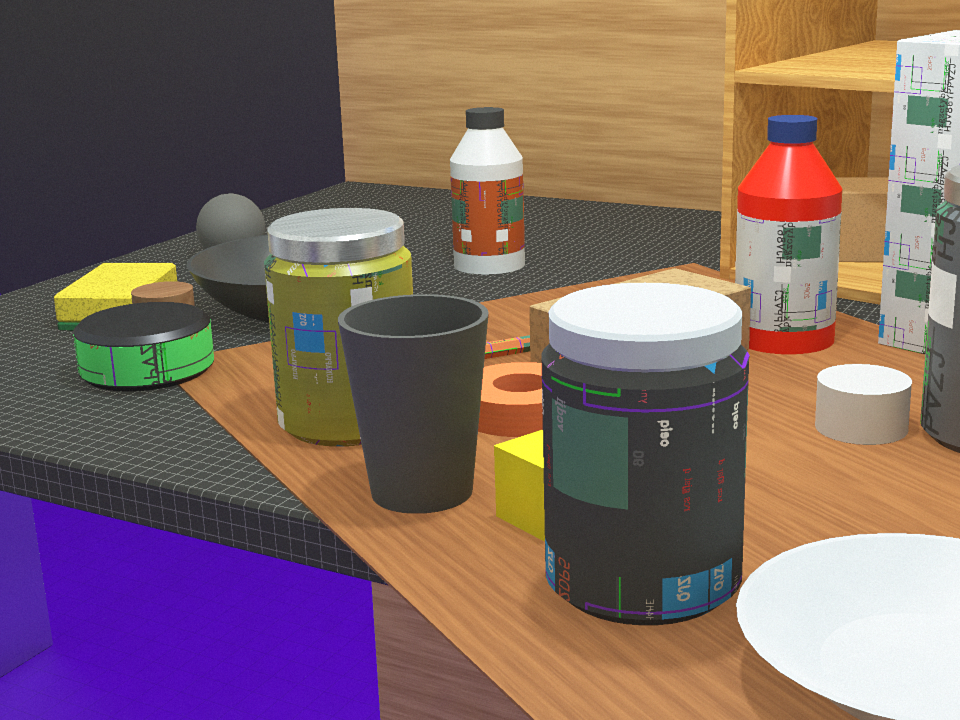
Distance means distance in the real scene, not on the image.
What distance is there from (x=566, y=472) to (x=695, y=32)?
79.7 cm

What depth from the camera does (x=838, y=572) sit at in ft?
1.827

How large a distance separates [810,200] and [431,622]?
0.409 metres

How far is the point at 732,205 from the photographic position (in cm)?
102.3

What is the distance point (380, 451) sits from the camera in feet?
2.140

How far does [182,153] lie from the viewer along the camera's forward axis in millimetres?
3713

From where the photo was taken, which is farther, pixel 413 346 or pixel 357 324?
pixel 357 324

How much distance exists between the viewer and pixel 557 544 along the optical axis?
22.03 inches

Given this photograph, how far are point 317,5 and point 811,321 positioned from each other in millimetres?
2998

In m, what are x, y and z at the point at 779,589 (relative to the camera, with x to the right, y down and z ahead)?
(0.118, 0.091, 0.540)

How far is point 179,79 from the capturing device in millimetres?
3651

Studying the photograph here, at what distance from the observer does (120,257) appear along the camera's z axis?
3.856ft

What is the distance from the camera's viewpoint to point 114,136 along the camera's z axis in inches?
144.61

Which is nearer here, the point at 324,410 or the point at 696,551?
the point at 696,551

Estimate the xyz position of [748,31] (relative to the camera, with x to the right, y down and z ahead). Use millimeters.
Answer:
(195, -239, 994)

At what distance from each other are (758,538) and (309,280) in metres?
0.263

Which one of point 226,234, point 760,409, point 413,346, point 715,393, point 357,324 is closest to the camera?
point 715,393
